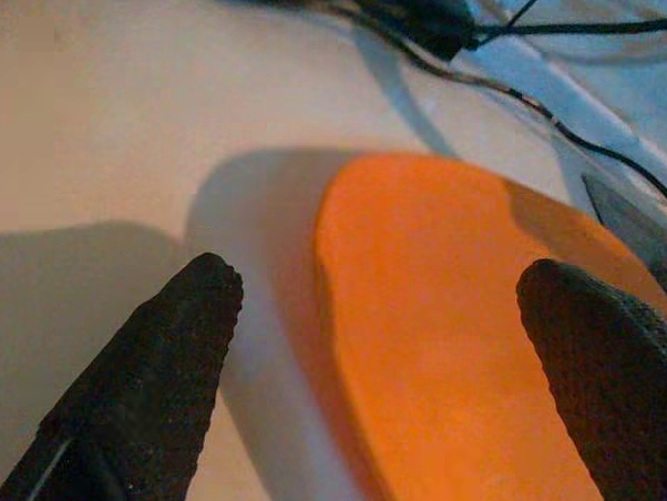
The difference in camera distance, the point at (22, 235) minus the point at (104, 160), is -0.024 m.
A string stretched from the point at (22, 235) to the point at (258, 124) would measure 0.095 m.
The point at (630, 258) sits 0.244 m from the camera.
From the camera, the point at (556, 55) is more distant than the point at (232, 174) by 0.214 m.
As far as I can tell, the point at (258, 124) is 0.176 m from the camera.
